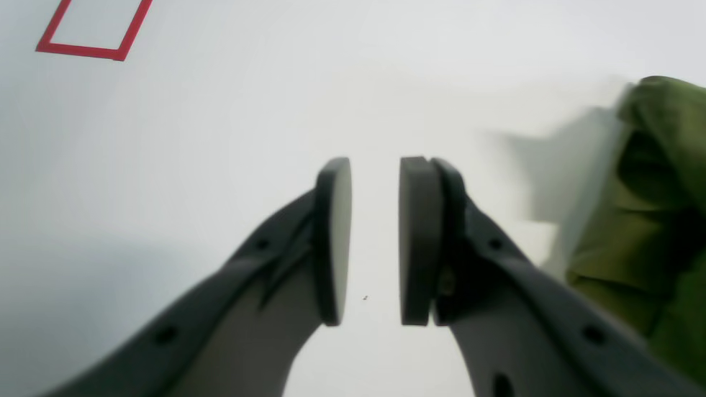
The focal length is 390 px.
What's the camera-distance offset of the spot at pixel [48, 36] beyond the spot at pixel [584, 52] in cm? Just the number.
Answer: 9.0
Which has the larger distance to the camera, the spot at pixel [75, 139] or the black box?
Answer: Not in the image.
